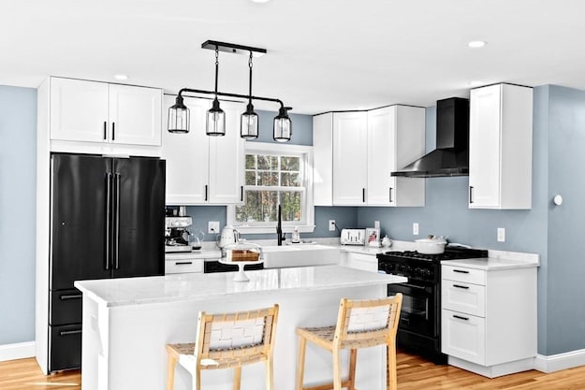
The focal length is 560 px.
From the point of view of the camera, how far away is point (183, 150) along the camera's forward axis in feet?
17.4

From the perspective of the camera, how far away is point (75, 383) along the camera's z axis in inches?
170

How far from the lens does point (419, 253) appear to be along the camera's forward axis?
5.37m

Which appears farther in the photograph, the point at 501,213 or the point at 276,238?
the point at 276,238

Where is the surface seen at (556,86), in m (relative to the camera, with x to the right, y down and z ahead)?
(2.27, -0.93, 4.82)

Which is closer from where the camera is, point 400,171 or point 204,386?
point 204,386

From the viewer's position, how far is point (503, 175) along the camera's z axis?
470cm

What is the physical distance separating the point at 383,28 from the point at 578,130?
8.88ft

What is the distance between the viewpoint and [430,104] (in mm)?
5743

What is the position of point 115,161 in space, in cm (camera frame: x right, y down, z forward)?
(-147, -28, 468)

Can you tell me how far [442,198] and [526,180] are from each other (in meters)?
1.09

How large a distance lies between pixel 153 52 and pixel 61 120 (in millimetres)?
1246

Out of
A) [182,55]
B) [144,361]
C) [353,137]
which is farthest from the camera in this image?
[353,137]

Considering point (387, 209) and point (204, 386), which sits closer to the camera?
point (204, 386)

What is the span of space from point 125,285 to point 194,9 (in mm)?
1608

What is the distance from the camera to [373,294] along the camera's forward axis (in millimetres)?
3807

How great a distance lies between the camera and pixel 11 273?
16.3 feet

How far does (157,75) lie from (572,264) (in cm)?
388

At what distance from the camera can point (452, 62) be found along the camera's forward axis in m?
4.00

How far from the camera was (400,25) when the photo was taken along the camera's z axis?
3185 millimetres

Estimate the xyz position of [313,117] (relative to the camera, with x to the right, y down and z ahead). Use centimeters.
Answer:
(24, -90, 650)

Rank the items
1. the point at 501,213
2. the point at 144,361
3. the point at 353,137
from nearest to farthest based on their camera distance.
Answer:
1. the point at 144,361
2. the point at 501,213
3. the point at 353,137

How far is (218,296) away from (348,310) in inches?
28.6
